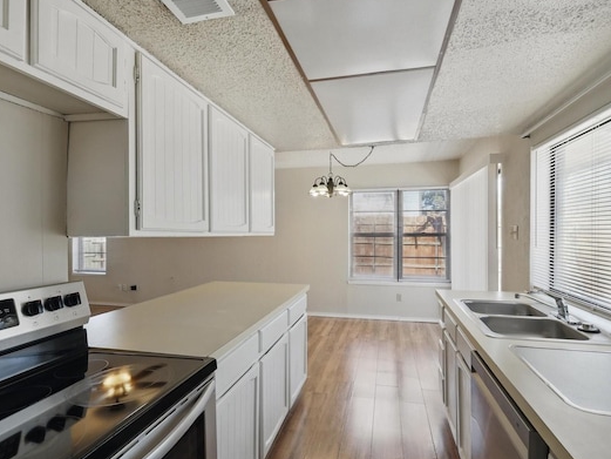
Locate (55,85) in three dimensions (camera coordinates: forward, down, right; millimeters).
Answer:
(1067, -474, -822)

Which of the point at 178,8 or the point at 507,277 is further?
the point at 507,277

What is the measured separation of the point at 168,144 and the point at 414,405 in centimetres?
259

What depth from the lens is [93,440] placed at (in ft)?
2.35

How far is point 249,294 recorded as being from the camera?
2.47 meters

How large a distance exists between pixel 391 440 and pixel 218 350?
155cm

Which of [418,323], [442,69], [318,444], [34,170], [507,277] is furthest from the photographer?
[418,323]

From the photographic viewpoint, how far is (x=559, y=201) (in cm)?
215

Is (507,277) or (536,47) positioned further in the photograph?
(507,277)

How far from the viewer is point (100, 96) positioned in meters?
1.23

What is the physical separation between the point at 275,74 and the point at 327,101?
1.38 ft

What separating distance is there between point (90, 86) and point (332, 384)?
2.80 m

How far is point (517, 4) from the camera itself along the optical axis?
111 centimetres

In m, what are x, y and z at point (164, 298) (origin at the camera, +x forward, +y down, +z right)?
(2.33, 0.51, -1.03)

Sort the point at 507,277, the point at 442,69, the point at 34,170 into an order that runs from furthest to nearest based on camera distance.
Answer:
the point at 507,277 → the point at 442,69 → the point at 34,170

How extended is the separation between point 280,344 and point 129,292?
486 cm

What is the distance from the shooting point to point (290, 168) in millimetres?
5334

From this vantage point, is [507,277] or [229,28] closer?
[229,28]

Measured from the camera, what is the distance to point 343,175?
521 centimetres

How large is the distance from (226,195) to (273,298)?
81 cm

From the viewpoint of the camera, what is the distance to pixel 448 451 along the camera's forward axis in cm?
200

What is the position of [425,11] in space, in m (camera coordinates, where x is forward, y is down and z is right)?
(1.16, -0.79, 0.44)

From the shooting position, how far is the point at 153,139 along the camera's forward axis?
4.91 ft
